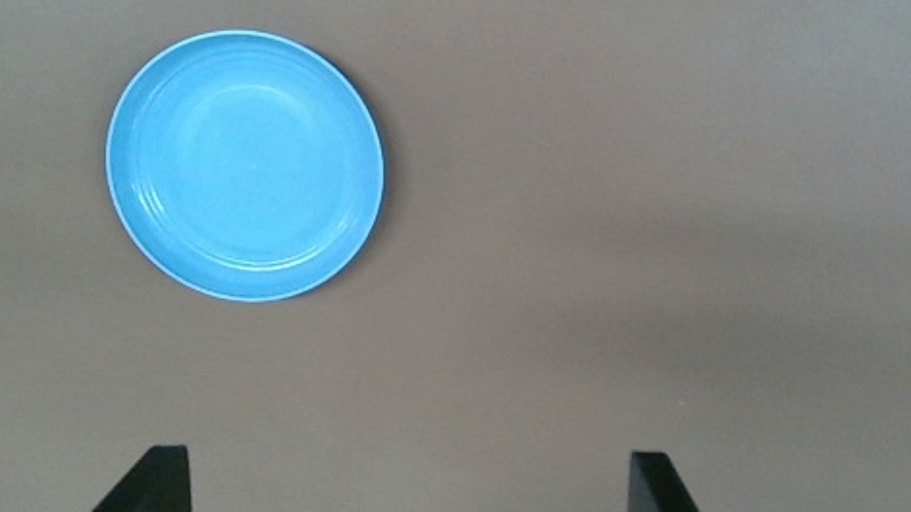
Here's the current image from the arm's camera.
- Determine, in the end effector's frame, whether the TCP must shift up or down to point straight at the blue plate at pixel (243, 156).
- You'd move up.
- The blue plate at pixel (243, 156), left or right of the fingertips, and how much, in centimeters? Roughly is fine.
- Probably 15 centimeters to the left.
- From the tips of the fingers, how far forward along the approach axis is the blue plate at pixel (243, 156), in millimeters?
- 396 millimeters along the approach axis.
